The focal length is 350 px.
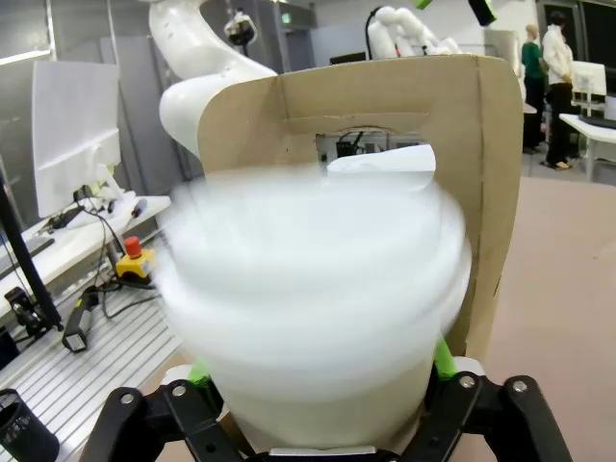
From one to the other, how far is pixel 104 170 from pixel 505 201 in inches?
43.06

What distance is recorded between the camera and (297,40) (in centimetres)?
543.0

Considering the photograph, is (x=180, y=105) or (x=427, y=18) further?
(x=427, y=18)

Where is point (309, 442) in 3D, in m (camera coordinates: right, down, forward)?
(0.000, 0.057, 0.087)

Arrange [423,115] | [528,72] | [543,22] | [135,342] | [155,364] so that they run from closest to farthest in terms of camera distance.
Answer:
[423,115] → [155,364] → [135,342] → [528,72] → [543,22]

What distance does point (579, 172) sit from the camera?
9.734 ft

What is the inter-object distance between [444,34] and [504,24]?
1.089 m

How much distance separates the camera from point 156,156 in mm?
3348

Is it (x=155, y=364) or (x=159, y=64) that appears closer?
(x=155, y=364)

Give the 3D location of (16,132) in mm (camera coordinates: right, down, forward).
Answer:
(-2263, -821, 1941)

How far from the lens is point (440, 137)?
122 millimetres

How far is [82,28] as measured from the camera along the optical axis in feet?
7.524

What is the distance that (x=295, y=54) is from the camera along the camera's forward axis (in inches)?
214.31

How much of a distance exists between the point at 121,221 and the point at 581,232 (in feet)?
3.258

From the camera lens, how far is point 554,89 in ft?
9.301

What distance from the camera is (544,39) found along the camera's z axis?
105.15 inches

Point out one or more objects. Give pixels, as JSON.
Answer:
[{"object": "cup", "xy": [314, 307]}]

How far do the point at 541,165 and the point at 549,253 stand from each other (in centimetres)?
378.1
